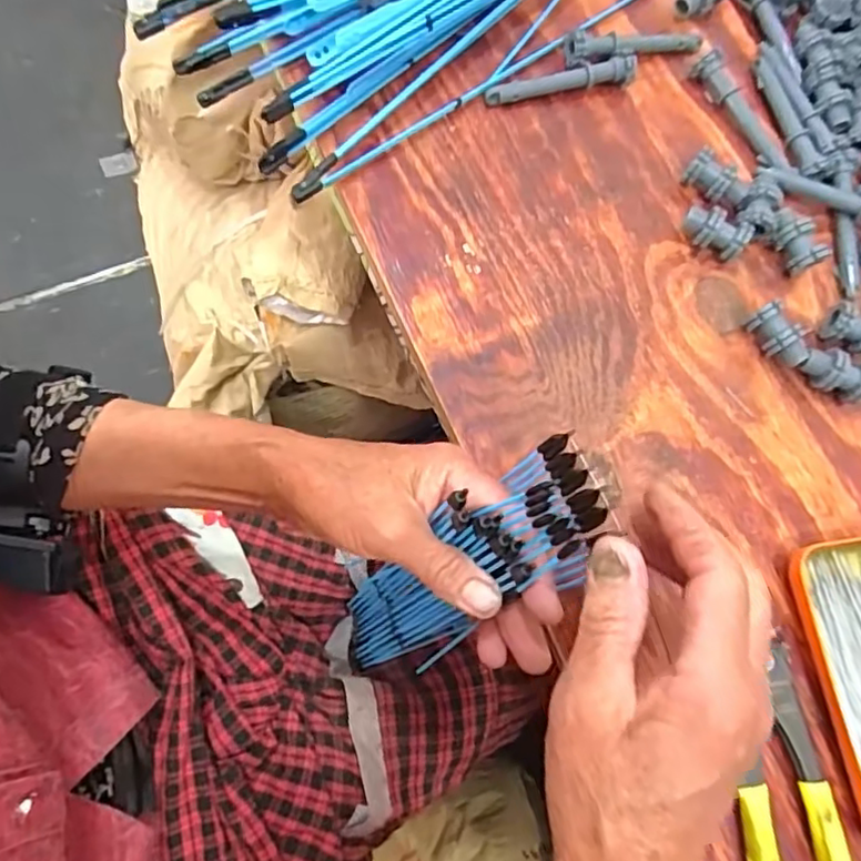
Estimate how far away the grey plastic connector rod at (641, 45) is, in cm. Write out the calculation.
Opposite edges: (562, 54), (702, 38)
Physical size ≈ 9.1 cm
Size in the image = √((702 − 562)² + (54 − 38)²) = 141 px
Focal length ≈ 680 px
Depth = focal length × physical size ÷ size in the image = 680 × 9.1 ÷ 141 = 43.9 cm
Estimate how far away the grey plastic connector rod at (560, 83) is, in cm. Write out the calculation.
Opposite edges: (484, 94), (636, 67)
Physical size ≈ 9.6 cm
Size in the image = √((636 − 484)² + (94 − 67)²) = 154 px
Depth = focal length × physical size ÷ size in the image = 680 × 9.6 ÷ 154 = 42.4 cm
